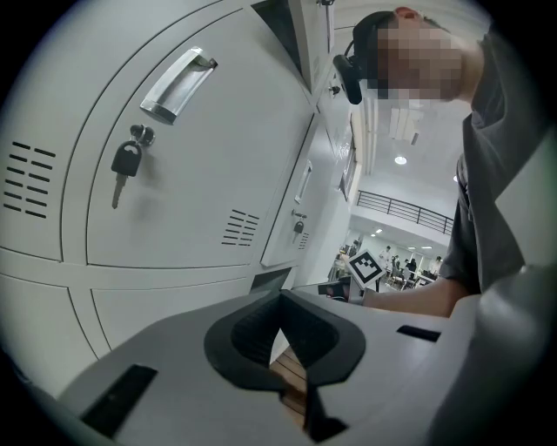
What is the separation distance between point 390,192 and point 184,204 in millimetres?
7073

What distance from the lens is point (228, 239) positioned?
214 mm

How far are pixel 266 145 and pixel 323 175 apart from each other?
0.938ft

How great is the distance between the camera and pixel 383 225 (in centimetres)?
460.8

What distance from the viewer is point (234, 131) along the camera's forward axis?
160mm

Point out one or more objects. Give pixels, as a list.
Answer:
- black-headed key (126, 161)

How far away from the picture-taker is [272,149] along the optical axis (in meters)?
0.229

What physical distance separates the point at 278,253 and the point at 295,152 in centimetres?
24.8

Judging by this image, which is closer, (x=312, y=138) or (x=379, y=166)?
(x=312, y=138)

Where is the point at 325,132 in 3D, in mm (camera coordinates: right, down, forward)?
(154, -296, 361)

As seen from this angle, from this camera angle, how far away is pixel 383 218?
15.944 ft

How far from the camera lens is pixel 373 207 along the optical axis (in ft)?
17.120

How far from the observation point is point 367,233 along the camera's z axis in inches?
194.83

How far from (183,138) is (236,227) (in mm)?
152

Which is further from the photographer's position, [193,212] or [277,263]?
[277,263]

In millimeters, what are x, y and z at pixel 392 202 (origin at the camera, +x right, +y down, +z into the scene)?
(5101, -980, 4679)

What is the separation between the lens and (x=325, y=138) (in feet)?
1.204

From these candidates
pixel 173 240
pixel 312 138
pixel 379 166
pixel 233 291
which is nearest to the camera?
pixel 173 240
